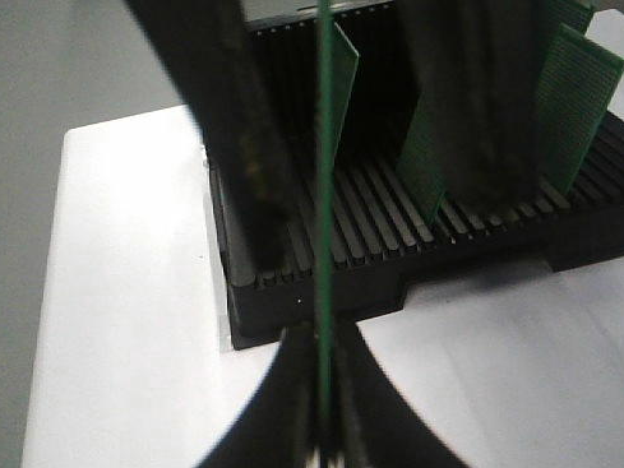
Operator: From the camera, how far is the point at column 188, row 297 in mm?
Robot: 363 millimeters
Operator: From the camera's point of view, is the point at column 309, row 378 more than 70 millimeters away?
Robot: Yep
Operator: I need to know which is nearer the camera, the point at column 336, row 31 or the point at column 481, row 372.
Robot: The point at column 481, row 372
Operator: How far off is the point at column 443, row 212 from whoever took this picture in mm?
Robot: 340 millimeters
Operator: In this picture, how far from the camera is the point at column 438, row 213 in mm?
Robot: 343 millimeters
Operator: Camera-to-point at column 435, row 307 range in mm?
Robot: 339 millimeters
